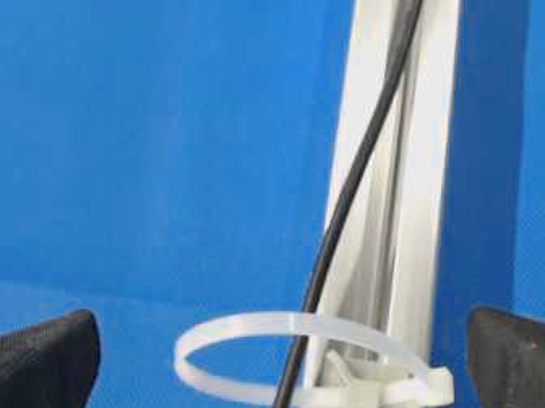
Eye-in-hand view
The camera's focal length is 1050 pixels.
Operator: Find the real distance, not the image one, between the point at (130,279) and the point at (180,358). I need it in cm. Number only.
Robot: 8.4
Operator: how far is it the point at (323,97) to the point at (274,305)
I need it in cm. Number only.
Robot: 6.7
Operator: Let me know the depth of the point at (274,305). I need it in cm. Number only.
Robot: 28.2
